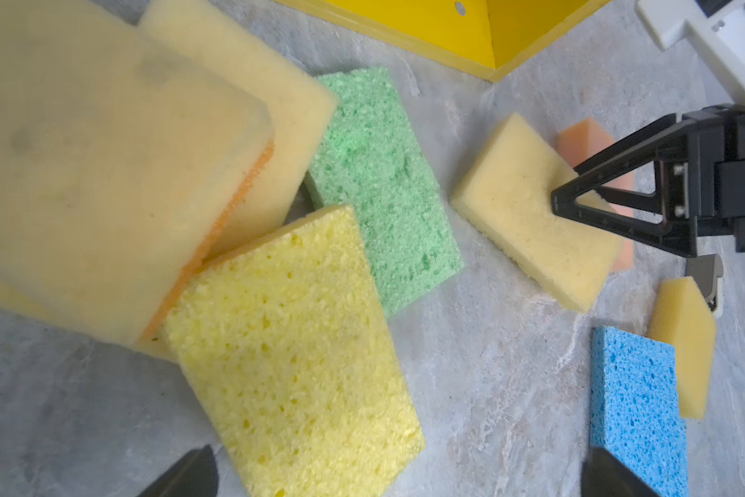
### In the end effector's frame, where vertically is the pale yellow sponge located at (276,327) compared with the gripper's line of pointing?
up by 0.3 cm

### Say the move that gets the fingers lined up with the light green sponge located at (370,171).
left by 1.1 cm and up by 3.4 cm

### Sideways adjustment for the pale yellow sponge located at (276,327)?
left by 4.2 cm

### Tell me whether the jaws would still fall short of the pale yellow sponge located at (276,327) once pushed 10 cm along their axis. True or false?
false

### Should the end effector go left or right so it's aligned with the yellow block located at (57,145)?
left

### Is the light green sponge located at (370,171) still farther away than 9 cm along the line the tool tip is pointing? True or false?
true

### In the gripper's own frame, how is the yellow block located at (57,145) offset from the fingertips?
left by 9.4 cm, up by 6.5 cm and forward by 4.8 cm

